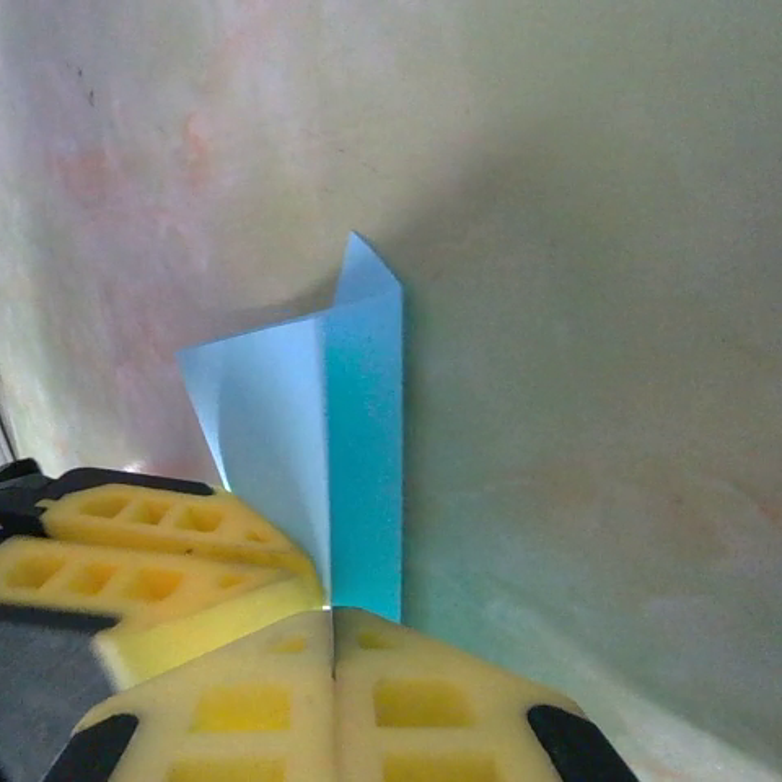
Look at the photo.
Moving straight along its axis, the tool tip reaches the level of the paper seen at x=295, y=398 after 1.5 inches.
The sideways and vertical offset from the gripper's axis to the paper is 0.3 inches left and 0.9 inches up.
